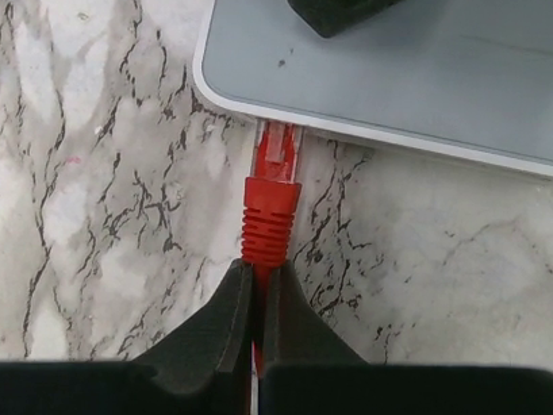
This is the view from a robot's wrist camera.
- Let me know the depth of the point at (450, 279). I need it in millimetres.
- 145 mm
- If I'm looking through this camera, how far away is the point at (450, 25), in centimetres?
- 11.4 cm
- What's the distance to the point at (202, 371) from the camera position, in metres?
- 0.075 m
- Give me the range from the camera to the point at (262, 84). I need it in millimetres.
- 124 mm
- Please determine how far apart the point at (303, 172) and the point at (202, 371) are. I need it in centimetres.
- 8.4 cm
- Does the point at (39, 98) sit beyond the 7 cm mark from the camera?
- yes
